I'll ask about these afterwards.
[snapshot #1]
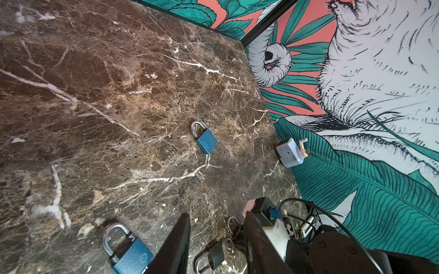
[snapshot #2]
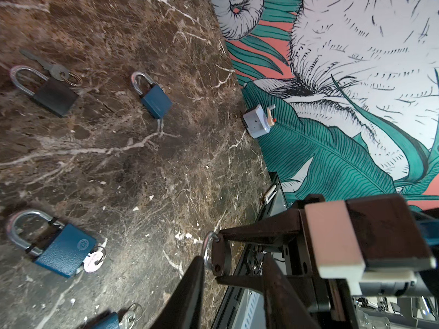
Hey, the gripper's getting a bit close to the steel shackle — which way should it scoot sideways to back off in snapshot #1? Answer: right
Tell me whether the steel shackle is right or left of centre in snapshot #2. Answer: left
